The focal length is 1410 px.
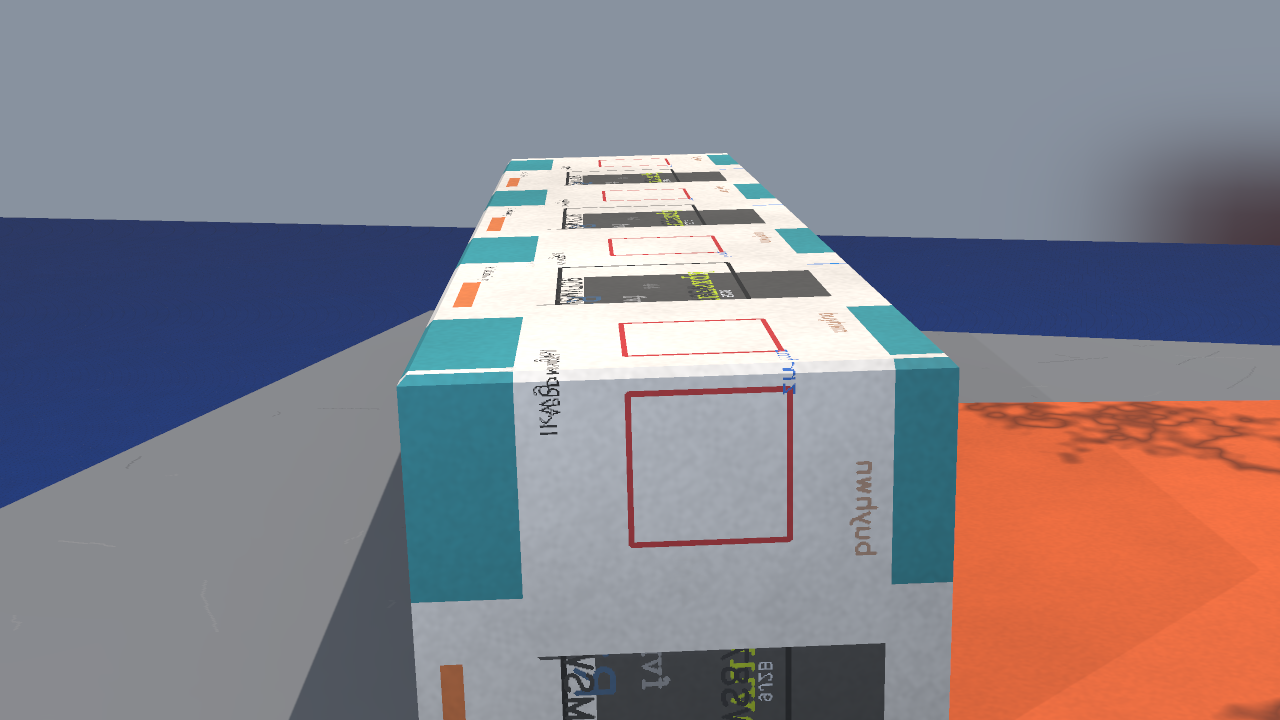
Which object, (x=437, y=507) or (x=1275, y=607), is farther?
(x=1275, y=607)

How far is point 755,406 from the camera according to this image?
0.121 metres

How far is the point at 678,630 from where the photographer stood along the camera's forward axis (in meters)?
0.126

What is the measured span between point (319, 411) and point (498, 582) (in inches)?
5.49

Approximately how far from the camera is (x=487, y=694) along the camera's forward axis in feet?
0.415

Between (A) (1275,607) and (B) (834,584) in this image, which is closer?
(B) (834,584)

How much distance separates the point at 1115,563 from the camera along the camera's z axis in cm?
17.5

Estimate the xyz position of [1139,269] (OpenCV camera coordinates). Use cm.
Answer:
(135.6, -24.6, 382.0)

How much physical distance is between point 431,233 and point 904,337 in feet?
15.541

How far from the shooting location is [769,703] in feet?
0.419

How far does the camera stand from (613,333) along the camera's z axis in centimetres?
13.4

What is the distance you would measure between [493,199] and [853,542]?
12.7 cm

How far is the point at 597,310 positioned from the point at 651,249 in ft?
0.127

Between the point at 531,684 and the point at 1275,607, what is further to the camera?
the point at 1275,607

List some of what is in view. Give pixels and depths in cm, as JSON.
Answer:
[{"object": "box", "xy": [673, 463], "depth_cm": 12.2}]

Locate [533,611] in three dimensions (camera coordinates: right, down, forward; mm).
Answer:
(-9, 22, 125)

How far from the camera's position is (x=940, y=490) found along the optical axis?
124 mm

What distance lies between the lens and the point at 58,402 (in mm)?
2728
